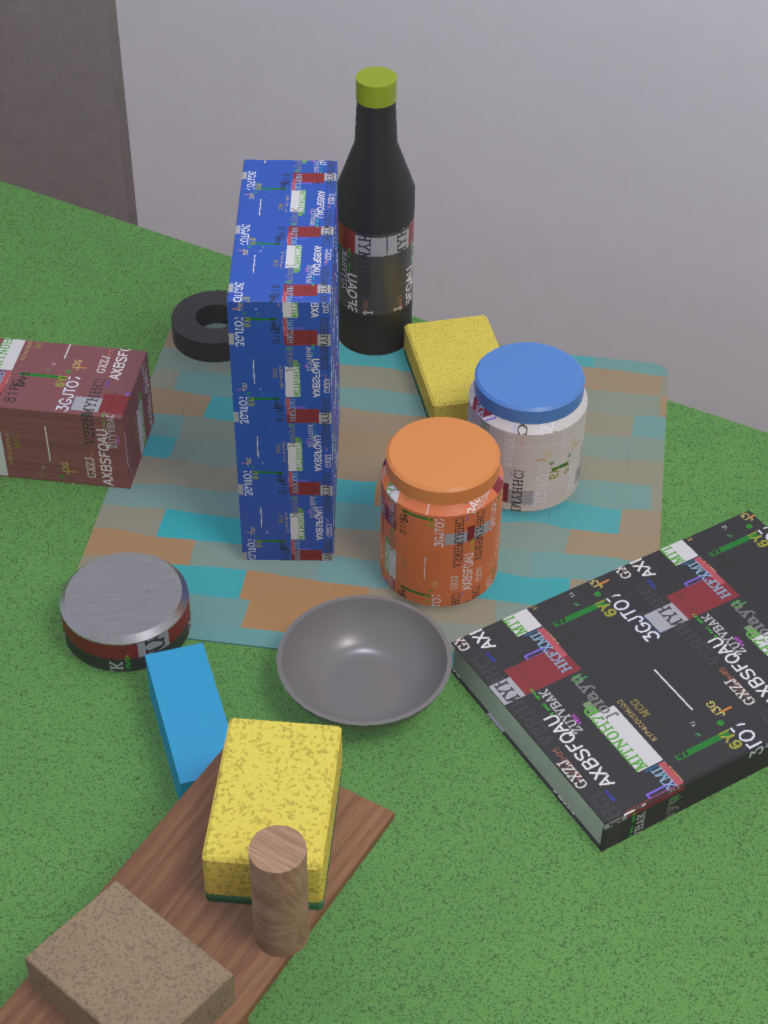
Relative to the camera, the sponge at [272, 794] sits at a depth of nine hundred sixty-three millimetres.
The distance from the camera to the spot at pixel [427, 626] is one thousand one hundred seventy-two millimetres.
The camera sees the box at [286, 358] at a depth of one thousand one hundred thirty-one millimetres.
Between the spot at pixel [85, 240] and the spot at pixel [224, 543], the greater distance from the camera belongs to the spot at pixel [85, 240].
